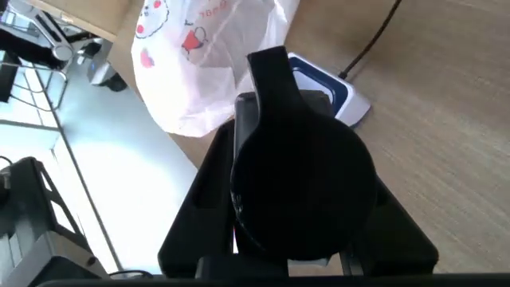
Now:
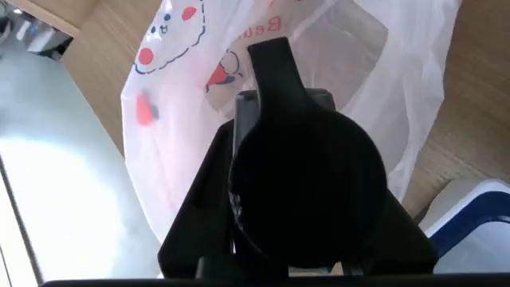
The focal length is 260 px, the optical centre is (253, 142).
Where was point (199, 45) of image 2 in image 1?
[168, 20]
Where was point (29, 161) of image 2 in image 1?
[98, 161]
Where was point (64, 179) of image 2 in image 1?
[124, 172]
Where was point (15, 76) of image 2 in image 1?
[80, 96]
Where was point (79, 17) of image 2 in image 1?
[115, 27]
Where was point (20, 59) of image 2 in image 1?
[82, 81]
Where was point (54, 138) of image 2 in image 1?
[113, 140]
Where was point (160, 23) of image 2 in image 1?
[143, 11]
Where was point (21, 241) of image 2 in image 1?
[99, 224]
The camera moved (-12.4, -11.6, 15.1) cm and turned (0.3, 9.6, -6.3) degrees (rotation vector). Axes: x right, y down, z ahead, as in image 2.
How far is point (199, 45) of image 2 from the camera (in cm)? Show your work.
Match in image 1: (168, 20)
Lens distortion: small
Without the rotation = (168, 20) rotated by (-0.3, -9.6, 6.3) degrees = (132, 2)
Shift in x = 132 - 199 = -67 px
Pixels from centre = 132 - 253 = -121 px
Depth = (focal length × move right - pixels from centre × move ahead) / shift = (260 × (-12.4) - (-121) × 15.1) / (-67) = (-3224 - (-1827.1)) / (-67) = -1396.9 / (-67) = 20.8 cm
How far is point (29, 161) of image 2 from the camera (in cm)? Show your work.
Match in image 1: (98, 161)
Lens distortion: small
Without the rotation = (98, 161) rotated by (-0.3, -9.6, 6.3) degrees = (30, 143)
Shift in y = 143 - 161 = -18 px
Pixels from centre = 143 - 142 = 1 px
Depth = (focal length × move down - pixels from centre × move ahead) / shift = (260 × (-11.6) - 1 × 15.1) / (-18) = (-3016 - 15.1) / (-18) = -3031.1 / (-18) = 168.4 cm
